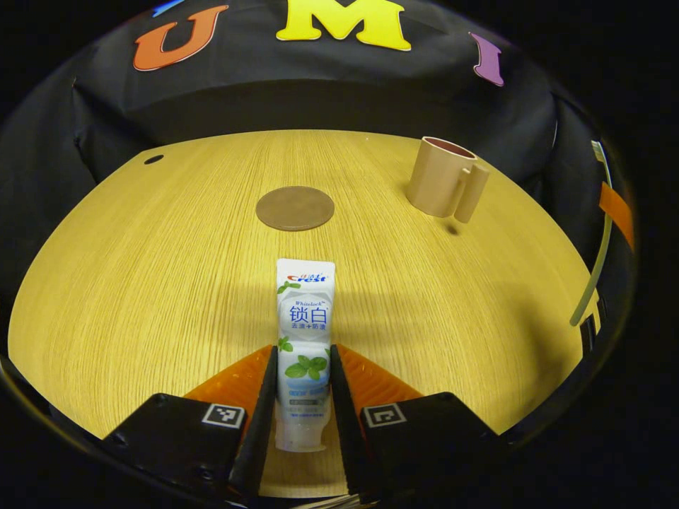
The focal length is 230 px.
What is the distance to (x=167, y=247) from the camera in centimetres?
18.4

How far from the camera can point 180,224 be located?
20.9 cm

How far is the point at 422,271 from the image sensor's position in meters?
0.208

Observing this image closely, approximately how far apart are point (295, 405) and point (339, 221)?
200mm

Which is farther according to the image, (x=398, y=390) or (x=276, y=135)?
(x=276, y=135)

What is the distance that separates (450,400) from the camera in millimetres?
65

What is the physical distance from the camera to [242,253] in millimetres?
195

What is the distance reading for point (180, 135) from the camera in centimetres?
42.5

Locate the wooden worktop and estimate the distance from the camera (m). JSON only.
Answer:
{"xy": [154, 282], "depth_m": 0.154}

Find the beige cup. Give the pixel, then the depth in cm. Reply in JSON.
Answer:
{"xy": [442, 177], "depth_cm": 23.0}

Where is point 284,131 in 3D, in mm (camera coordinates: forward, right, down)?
(475, -123, -350)

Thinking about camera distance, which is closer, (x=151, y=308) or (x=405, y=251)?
(x=151, y=308)

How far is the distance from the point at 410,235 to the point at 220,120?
571mm

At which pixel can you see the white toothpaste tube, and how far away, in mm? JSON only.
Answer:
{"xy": [303, 333], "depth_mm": 118}

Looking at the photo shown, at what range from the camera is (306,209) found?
0.818 feet

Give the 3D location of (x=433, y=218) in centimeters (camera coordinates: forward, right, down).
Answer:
(27.3, 12.4, -5.2)

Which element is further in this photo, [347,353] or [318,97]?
[318,97]

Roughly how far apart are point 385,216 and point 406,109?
1.614ft

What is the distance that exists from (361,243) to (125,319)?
0.794 ft

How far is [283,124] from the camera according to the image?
49.9 centimetres
